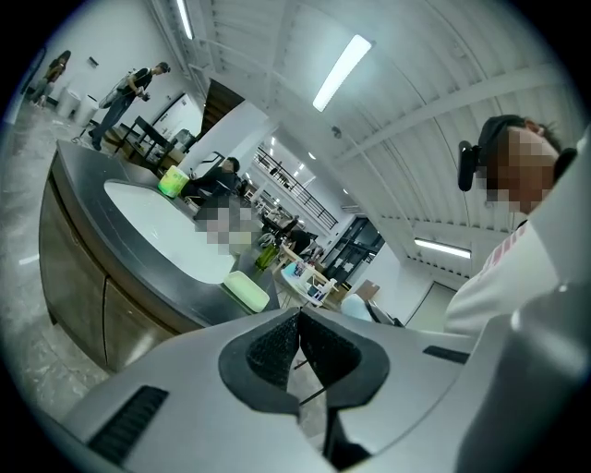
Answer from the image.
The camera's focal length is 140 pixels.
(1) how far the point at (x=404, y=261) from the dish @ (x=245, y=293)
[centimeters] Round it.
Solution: 486 cm
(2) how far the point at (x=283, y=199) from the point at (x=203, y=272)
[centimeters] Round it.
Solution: 476 cm
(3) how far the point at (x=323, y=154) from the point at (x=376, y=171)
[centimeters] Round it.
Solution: 118 cm
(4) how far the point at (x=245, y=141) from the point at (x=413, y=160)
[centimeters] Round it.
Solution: 280 cm
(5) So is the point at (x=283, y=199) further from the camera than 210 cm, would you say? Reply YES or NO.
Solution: YES
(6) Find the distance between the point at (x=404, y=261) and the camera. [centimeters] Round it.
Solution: 366 cm
